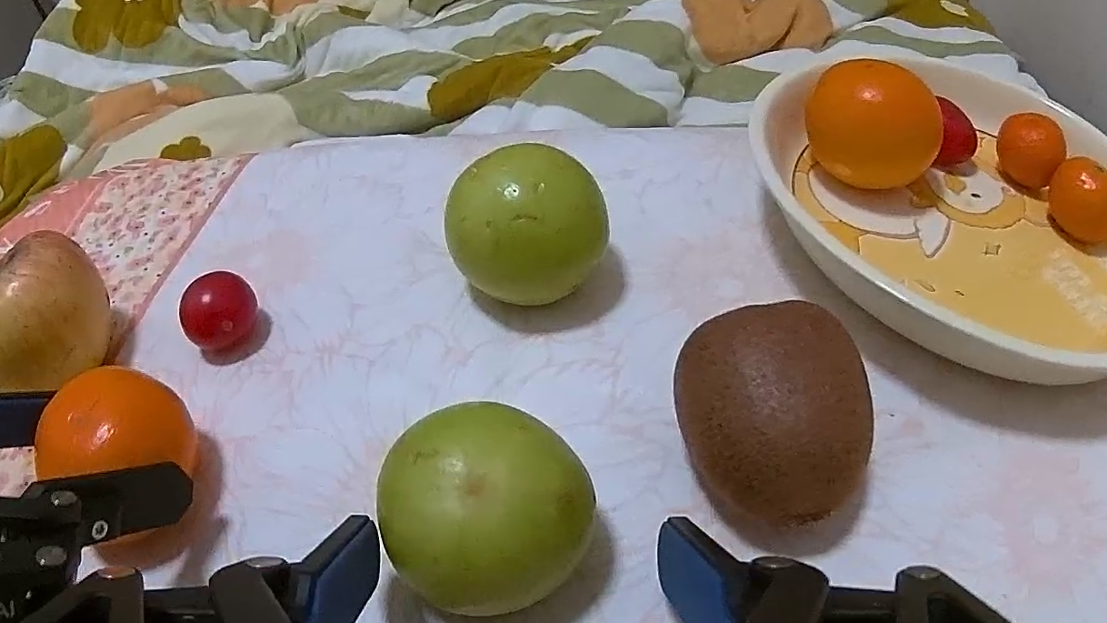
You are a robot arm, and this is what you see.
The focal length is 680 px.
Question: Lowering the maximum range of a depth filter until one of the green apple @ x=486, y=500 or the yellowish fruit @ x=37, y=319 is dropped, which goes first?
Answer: the yellowish fruit

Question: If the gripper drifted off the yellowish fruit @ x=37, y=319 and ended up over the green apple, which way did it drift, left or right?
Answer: right

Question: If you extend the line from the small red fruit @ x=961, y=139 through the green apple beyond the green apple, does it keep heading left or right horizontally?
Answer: left

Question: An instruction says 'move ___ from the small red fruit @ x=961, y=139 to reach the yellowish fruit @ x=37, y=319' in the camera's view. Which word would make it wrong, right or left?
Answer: right

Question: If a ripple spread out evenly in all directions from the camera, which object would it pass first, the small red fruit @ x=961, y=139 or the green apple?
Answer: the green apple

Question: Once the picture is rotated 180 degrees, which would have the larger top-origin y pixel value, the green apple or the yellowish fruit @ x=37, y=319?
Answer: the yellowish fruit

